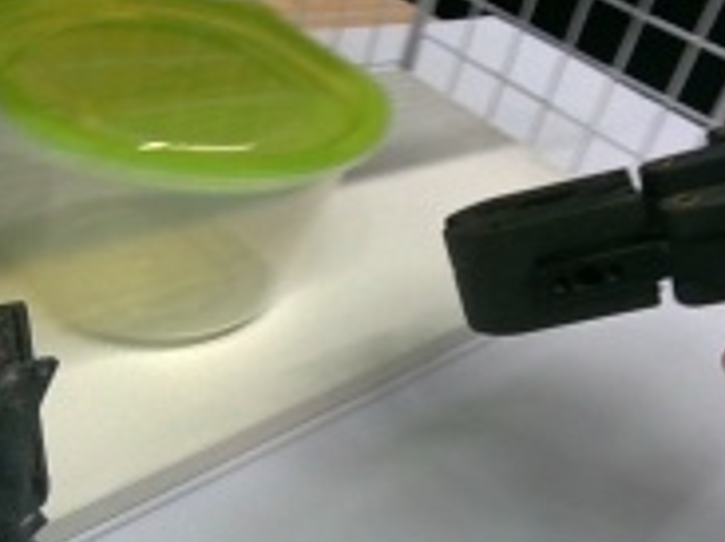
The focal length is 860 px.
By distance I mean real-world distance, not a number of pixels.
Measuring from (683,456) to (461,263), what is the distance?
13.5 cm

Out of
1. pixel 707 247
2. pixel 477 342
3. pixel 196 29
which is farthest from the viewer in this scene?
pixel 477 342

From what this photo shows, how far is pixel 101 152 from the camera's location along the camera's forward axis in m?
0.170

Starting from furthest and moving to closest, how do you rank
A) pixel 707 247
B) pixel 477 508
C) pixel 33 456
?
pixel 477 508 → pixel 707 247 → pixel 33 456

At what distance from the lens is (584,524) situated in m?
0.230

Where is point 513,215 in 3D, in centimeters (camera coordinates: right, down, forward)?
(3.1, -1.1, 17.5)

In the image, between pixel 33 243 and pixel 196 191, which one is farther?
pixel 33 243

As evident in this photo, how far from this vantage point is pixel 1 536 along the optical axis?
0.077 m

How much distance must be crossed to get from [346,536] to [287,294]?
3.07 inches

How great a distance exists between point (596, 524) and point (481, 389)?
54mm

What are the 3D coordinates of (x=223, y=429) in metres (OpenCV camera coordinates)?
(-0.033, 0.038, 0.205)

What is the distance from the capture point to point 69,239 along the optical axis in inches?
7.71

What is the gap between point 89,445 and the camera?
0.622ft

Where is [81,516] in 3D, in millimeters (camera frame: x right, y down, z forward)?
(-59, 52, 179)

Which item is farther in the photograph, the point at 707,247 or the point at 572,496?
the point at 572,496

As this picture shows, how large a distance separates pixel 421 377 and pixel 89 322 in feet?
0.330

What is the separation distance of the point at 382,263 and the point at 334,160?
0.090 m

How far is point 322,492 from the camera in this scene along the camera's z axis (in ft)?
0.704

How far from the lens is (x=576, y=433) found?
261mm

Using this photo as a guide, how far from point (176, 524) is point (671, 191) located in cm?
13.1

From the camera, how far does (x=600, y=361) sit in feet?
0.970

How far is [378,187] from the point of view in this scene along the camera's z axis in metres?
0.324

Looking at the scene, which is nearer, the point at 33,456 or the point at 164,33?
the point at 33,456
